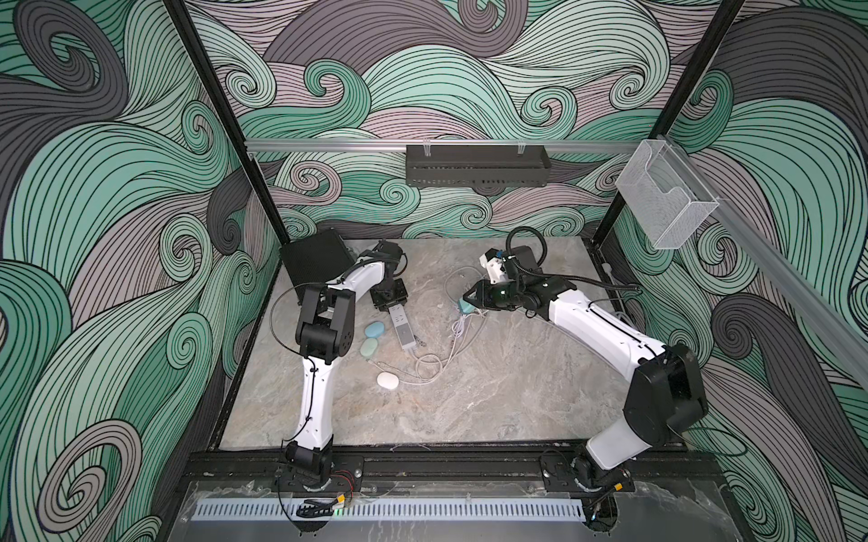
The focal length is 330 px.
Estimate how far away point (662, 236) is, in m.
0.801
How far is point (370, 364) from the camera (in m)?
0.919
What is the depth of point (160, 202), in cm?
69.3
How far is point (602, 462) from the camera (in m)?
0.619
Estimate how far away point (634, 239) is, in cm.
106.9
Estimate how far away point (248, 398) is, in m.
0.867
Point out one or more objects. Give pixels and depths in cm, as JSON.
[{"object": "white earbud case", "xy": [388, 380], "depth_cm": 87.8}, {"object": "white slotted cable duct", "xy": [205, 511], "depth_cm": 70.7}, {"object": "black base rail", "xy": [367, 468], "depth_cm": 76.4}]
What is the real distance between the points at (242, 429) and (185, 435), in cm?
11.7
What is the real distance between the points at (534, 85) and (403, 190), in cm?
49.4
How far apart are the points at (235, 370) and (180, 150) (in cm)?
60.3
